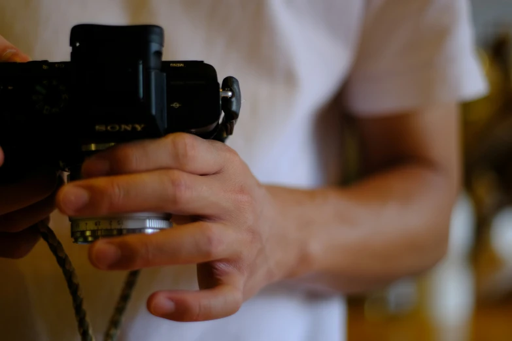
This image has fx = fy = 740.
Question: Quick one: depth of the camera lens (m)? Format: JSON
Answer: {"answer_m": 0.406}

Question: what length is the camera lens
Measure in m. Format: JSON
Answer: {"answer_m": 0.054}

